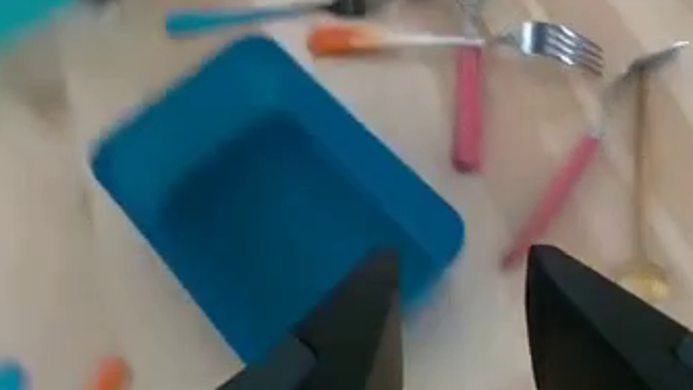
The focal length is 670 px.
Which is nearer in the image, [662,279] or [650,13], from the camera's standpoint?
[662,279]

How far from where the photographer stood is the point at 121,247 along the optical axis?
42.8 centimetres

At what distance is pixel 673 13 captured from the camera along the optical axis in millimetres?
450

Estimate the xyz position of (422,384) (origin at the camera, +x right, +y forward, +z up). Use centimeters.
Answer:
(4.2, 37.1, -10.4)

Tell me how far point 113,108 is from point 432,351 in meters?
0.272

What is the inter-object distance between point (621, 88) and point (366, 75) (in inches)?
6.69

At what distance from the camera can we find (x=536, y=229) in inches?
15.43

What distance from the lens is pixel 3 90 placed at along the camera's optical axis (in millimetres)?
491

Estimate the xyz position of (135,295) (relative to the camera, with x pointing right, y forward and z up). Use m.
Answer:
(-0.125, 0.414, -0.060)

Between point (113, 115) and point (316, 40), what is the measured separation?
0.485 feet

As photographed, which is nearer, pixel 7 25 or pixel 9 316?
pixel 9 316

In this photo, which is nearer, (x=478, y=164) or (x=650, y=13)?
(x=478, y=164)

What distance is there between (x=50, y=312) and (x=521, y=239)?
284 millimetres

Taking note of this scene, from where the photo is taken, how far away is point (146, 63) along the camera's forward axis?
1.594ft

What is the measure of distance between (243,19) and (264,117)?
0.284ft

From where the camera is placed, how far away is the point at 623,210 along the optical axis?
39.6 cm

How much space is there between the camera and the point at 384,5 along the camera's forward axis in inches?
18.98

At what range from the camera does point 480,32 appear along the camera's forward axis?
0.463 meters

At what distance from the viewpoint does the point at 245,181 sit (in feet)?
1.428

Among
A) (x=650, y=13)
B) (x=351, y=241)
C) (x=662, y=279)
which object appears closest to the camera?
(x=662, y=279)

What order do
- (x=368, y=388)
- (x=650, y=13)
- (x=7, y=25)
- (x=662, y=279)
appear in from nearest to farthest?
(x=368, y=388) < (x=662, y=279) < (x=650, y=13) < (x=7, y=25)

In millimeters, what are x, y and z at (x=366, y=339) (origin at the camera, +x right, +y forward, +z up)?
(2, 75, -16)

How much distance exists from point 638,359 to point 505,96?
388 mm
